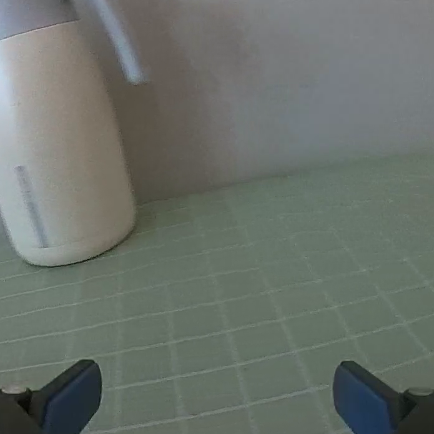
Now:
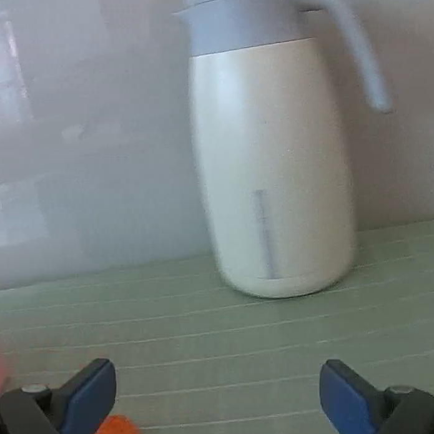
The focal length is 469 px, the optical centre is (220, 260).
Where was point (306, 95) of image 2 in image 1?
[61, 75]
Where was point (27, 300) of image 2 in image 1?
out of view
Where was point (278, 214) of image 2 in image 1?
[41, 187]
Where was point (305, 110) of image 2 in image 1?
[61, 88]
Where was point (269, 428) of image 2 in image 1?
[6, 380]
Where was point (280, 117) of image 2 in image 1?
[37, 98]
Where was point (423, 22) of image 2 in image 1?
out of view
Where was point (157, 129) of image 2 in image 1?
out of view
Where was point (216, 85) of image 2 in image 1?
out of view
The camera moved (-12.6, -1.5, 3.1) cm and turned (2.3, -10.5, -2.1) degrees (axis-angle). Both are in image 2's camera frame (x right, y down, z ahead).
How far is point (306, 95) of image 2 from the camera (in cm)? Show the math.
Match in image 1: (61, 75)
Lens distortion: too large to triangulate
Estimated depth: about 34.4 cm
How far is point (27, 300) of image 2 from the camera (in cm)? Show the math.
Match in image 1: out of view, so can't triangulate
Estimated depth: about 50.2 cm
